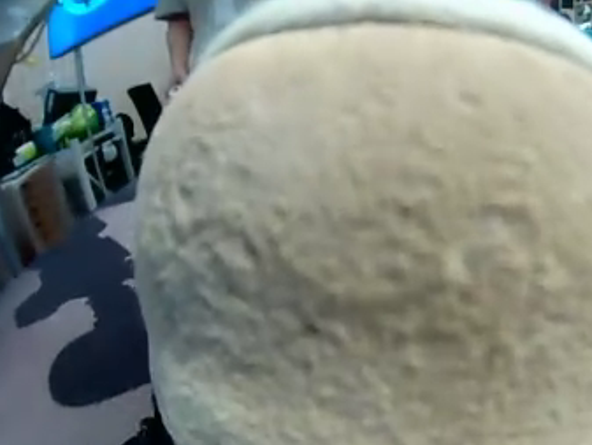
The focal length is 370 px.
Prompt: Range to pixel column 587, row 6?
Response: 377.4 centimetres

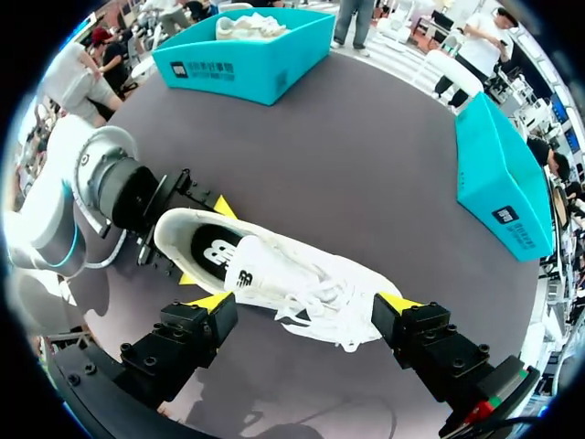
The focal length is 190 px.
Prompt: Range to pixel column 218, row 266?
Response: 20.4 centimetres

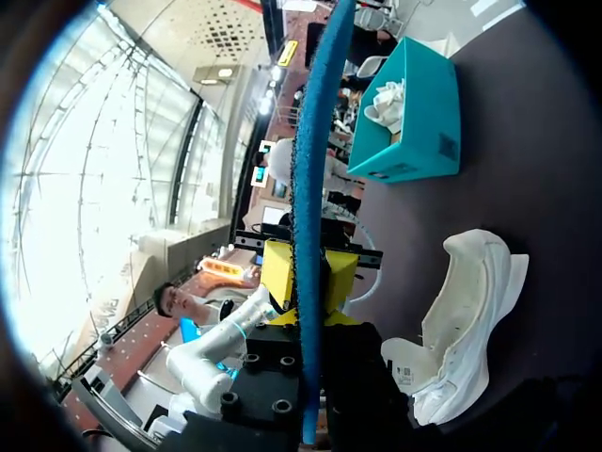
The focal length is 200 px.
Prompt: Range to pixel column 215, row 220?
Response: 675.4 centimetres

